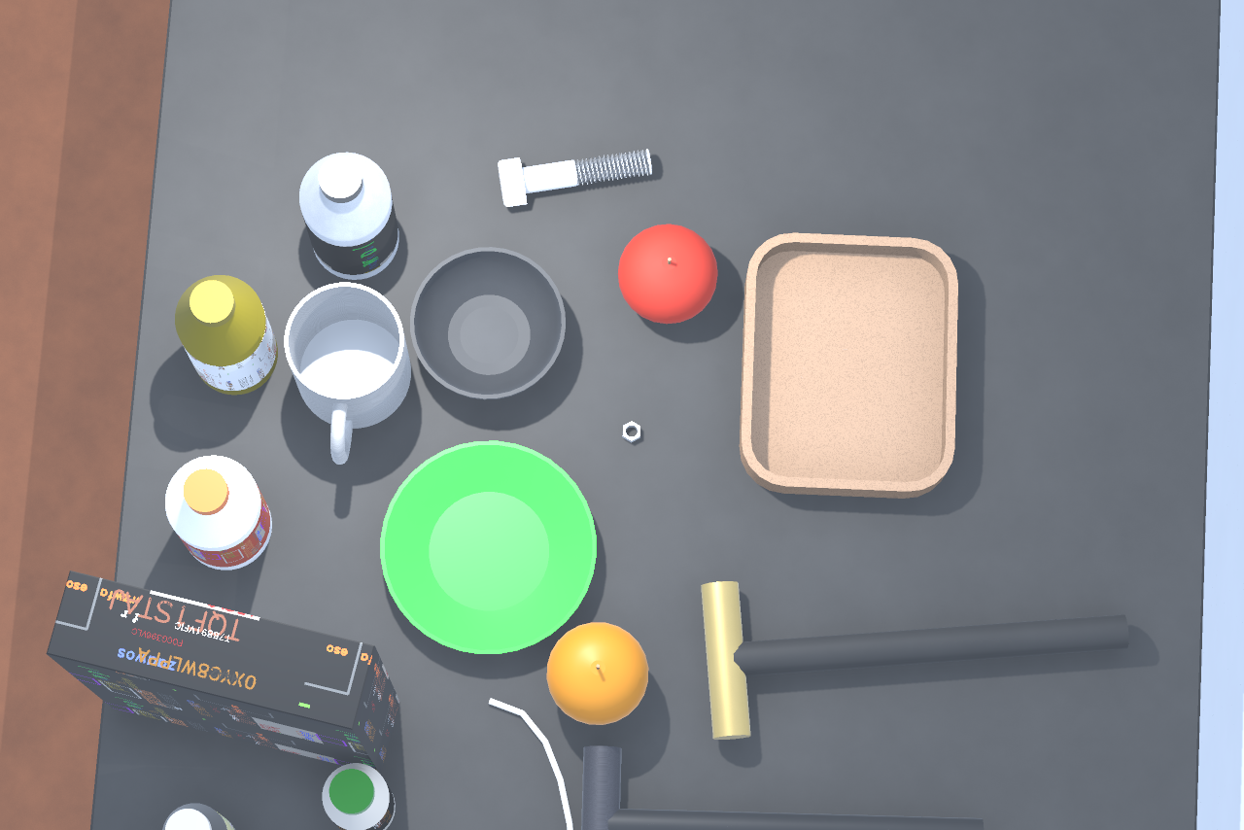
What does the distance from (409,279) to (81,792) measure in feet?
2.810

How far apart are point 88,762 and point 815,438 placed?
973 mm

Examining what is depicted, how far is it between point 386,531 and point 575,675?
0.179 m

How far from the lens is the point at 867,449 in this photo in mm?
2384

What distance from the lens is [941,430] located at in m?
2.388

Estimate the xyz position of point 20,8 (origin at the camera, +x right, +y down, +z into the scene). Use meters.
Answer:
(-0.586, -0.397, 3.200)

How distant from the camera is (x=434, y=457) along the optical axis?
235.8cm

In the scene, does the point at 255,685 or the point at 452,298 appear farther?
the point at 452,298

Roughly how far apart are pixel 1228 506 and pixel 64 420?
3.846 feet

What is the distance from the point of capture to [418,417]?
2387 mm

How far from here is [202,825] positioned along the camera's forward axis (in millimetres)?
2200

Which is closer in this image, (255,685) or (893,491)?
(255,685)

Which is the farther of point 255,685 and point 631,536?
point 631,536

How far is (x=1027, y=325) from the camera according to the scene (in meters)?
2.408

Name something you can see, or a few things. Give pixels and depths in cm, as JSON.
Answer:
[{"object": "bottle", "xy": [219, 512], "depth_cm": 224.3}]

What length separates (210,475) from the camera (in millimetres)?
2231

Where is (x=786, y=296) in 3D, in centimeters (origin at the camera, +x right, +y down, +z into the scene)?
(12.1, -8.7, 240.6)

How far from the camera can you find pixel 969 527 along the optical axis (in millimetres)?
2377
